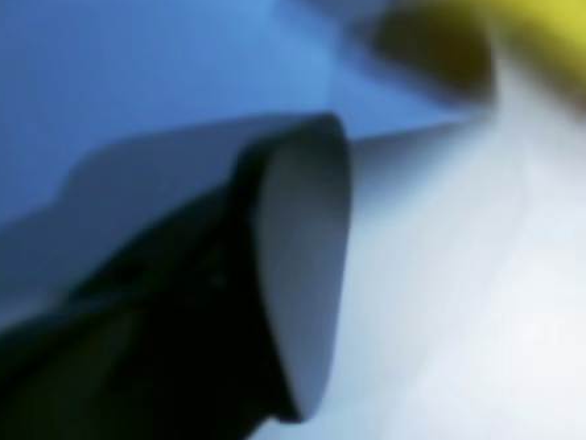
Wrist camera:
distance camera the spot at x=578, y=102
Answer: ~0.133 metres
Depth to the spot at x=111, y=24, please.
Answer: ~0.116 metres
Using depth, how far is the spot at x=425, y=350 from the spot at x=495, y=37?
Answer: ~0.062 metres
